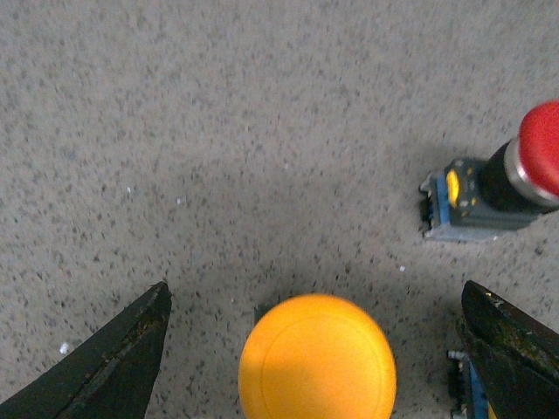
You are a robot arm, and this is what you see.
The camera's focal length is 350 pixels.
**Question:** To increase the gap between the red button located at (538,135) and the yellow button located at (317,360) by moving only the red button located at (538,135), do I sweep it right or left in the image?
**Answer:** right

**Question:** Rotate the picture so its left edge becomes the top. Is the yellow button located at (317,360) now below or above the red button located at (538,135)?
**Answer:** above

